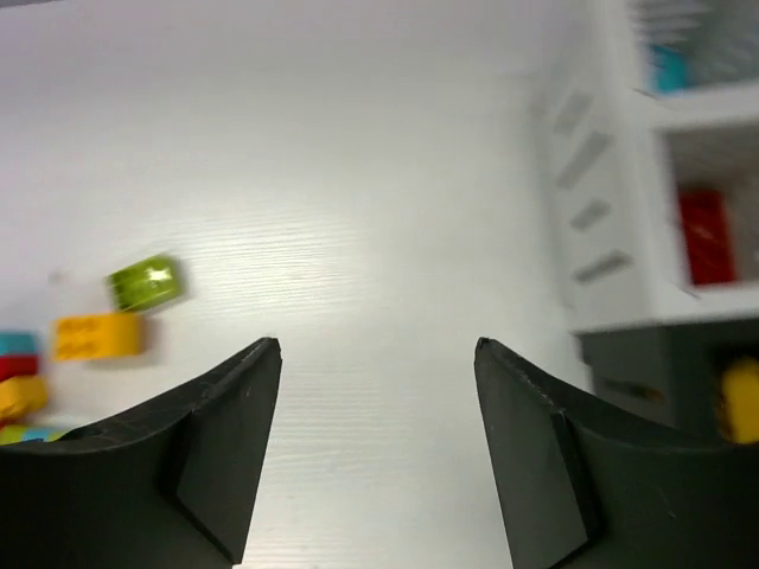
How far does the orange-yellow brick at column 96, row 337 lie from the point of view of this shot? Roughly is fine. 13in.
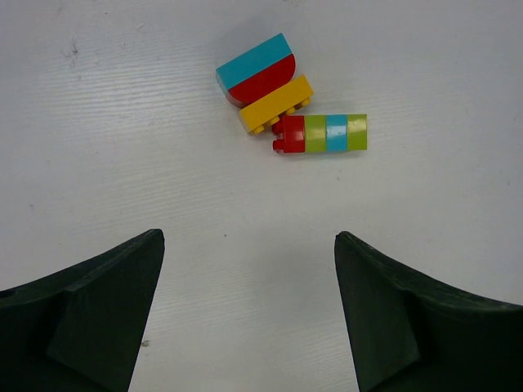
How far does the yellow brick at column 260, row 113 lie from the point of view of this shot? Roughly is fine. 10in.
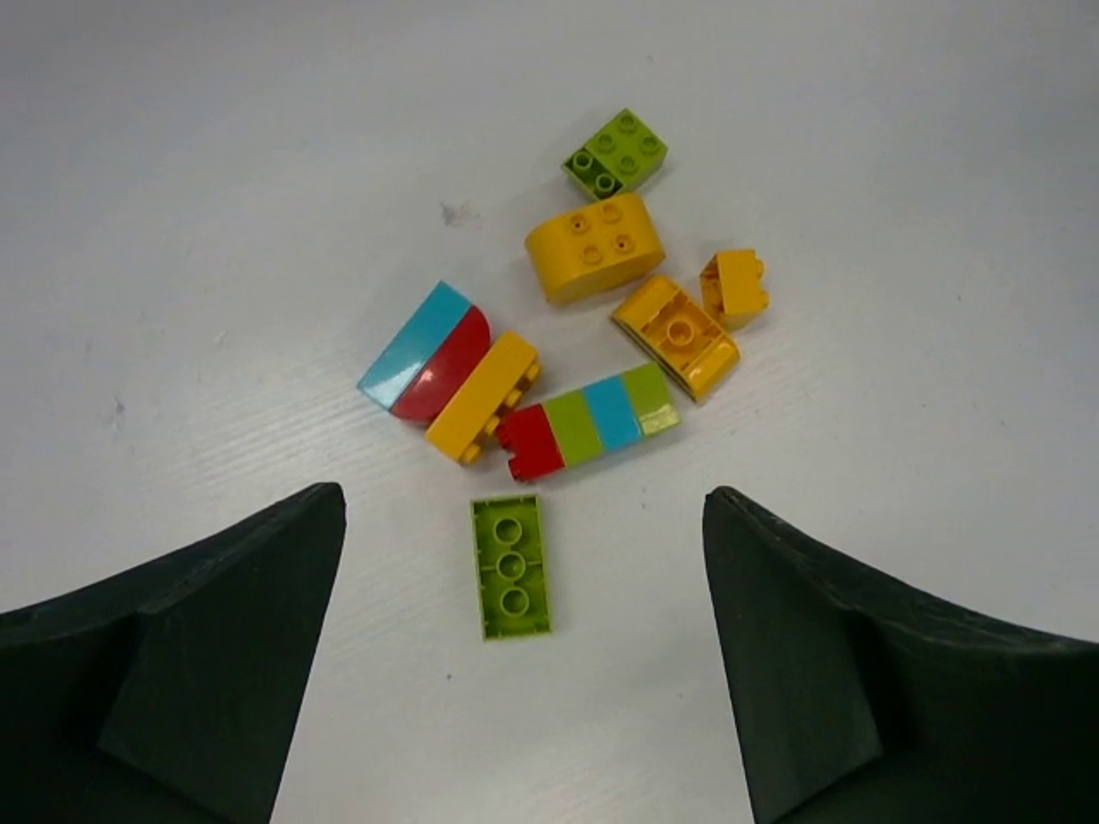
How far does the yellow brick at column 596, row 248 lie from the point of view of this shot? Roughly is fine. 12in.
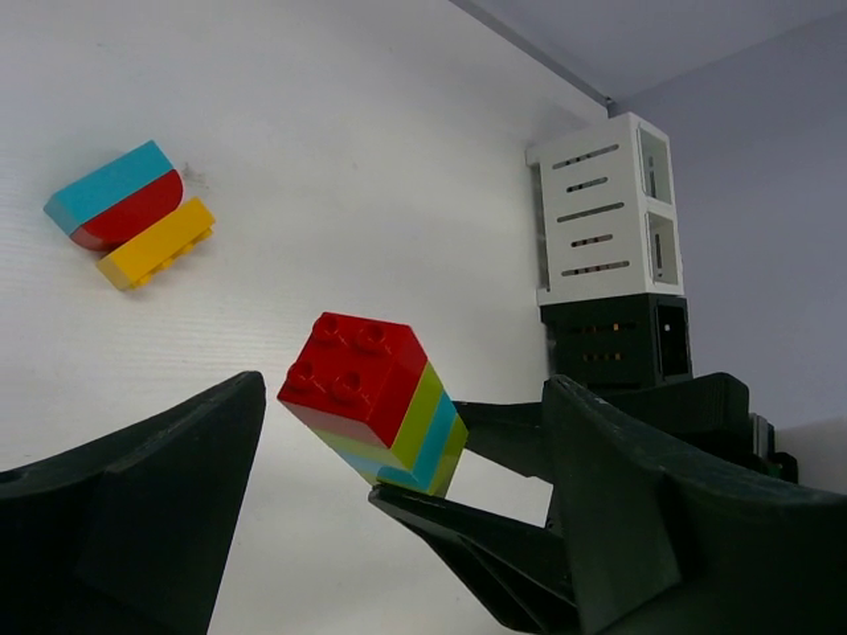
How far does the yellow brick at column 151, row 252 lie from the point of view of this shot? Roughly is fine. 11in.
